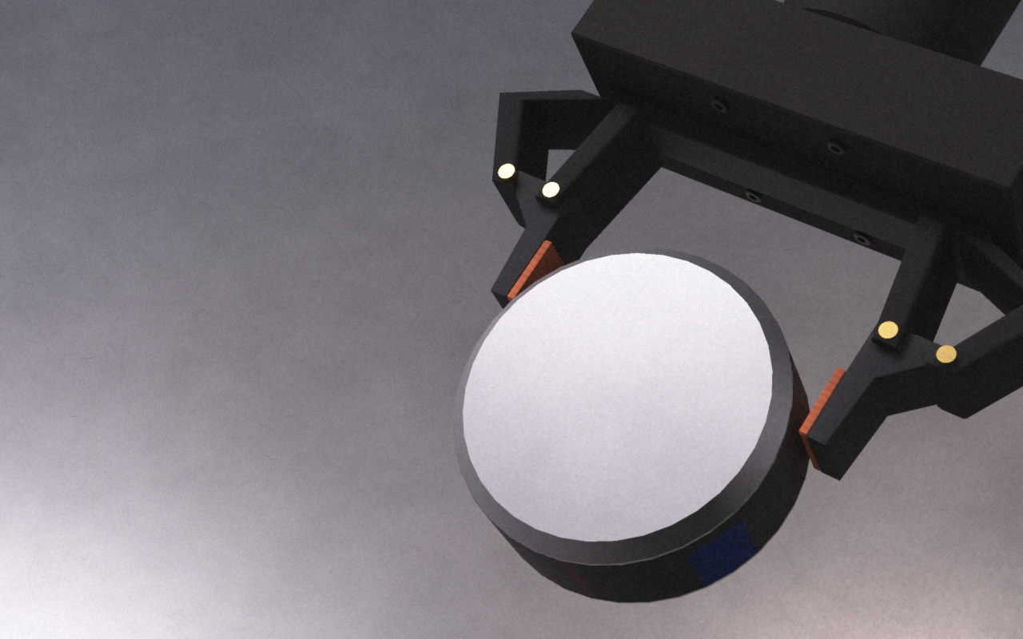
Q: what depth is the can at (x=634, y=425) at
I need it in inches. Round it.
A: 16in
Q: What is the distance between pixel (x=1015, y=259) and the can at (x=634, y=425), measured point to point? I need it in inches. Round it.
A: 4in
Q: Quick one: pixel (x=607, y=216) or pixel (x=25, y=248), which is farther out from the camera?
A: Pixel (x=25, y=248)
Q: At what distance from the camera does pixel (x=856, y=203) appear? I need it in inches. Round it.
A: 17in
Q: In this image, is pixel (x=501, y=118) over 8.8in away from the camera? True or false?
A: True
Q: Estimate the distance from the camera to pixel (x=676, y=378). I need it in inches. Round it.
A: 16in
